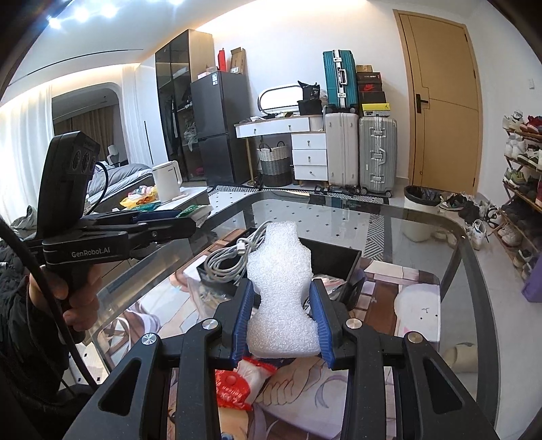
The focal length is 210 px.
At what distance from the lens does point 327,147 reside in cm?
176.8

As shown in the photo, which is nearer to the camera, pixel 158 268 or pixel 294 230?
pixel 294 230

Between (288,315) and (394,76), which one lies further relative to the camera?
(394,76)

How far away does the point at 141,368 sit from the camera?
48mm

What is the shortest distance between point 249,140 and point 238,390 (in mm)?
2554

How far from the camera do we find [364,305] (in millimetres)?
260

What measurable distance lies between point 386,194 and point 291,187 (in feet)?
3.219

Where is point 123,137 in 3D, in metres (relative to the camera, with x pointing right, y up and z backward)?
(-2.994, 1.839, -2.762)

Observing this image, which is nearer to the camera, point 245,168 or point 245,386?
point 245,386

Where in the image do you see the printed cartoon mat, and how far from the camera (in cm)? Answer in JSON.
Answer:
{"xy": [420, 311], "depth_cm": 22.8}

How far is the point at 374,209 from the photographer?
54.9cm

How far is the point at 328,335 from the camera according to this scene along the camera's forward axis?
0.248 feet

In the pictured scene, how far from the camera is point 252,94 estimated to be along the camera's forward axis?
84.94 inches

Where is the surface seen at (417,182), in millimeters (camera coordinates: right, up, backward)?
(1544, 595, -1949)

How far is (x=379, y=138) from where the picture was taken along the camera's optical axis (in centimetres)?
150.3

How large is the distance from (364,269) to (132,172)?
2312 millimetres

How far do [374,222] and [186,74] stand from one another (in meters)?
2.900

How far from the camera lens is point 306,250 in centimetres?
13.0
